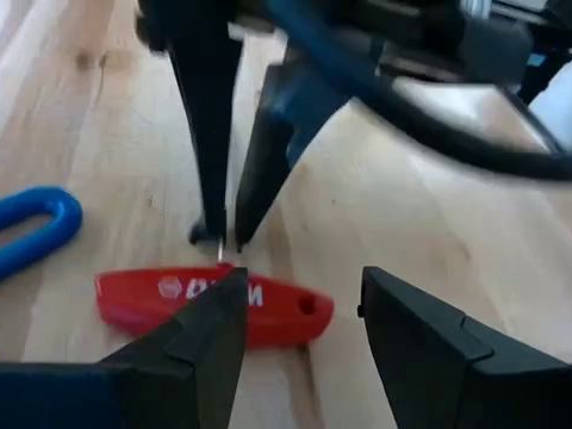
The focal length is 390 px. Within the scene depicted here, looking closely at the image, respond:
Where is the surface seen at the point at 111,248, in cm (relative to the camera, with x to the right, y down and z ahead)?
(-6.2, 1.2, 13.5)

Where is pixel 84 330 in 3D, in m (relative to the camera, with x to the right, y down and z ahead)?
(-0.061, 0.035, 0.114)

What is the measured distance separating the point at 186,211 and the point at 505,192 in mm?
191

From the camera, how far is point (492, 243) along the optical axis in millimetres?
199

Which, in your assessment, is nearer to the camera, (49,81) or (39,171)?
(39,171)

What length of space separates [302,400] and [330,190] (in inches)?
3.98

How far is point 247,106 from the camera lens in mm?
219

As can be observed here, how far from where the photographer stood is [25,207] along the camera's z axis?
13.1 cm

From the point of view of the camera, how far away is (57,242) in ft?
0.421

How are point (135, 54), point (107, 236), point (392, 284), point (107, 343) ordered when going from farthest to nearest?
point (135, 54)
point (107, 236)
point (107, 343)
point (392, 284)

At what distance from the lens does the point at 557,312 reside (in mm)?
179

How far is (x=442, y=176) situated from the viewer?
228mm

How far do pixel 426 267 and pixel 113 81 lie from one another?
181mm

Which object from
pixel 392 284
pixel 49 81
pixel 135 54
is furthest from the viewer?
pixel 135 54

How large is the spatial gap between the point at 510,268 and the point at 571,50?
0.484m

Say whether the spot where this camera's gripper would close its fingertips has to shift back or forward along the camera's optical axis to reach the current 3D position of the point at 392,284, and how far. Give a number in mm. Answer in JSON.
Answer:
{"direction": "back", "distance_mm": 18}

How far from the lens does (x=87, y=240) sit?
0.135 metres

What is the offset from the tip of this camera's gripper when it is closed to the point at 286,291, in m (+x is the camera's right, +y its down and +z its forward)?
(-0.007, 0.006, 0.020)

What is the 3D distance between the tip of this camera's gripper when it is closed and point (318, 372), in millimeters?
37

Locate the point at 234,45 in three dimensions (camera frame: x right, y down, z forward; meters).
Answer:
(-0.016, -0.052, 0.119)

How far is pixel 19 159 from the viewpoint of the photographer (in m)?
0.149

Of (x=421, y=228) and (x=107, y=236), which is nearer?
(x=107, y=236)

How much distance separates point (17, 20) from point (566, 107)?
304.3 centimetres

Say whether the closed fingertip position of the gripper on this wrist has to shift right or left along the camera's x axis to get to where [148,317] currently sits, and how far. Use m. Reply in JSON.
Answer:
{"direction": "left", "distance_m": 0.048}

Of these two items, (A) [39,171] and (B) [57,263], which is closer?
(B) [57,263]

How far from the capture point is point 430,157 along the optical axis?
0.784ft

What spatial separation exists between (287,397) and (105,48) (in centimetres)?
20.9
